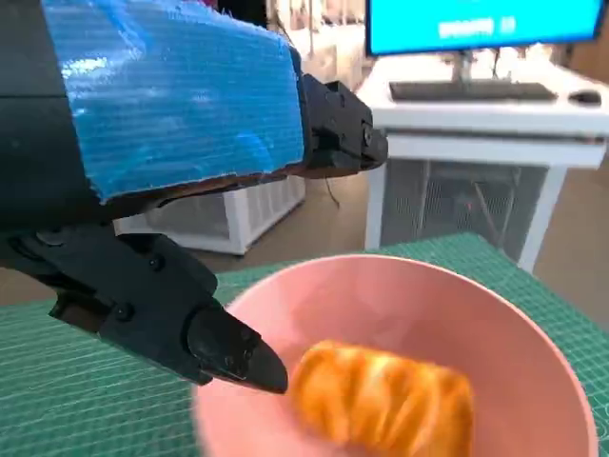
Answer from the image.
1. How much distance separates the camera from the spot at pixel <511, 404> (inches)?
8in
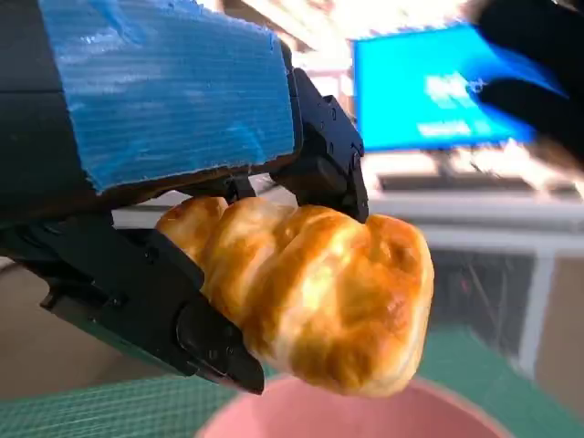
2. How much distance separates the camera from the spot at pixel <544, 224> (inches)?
34in
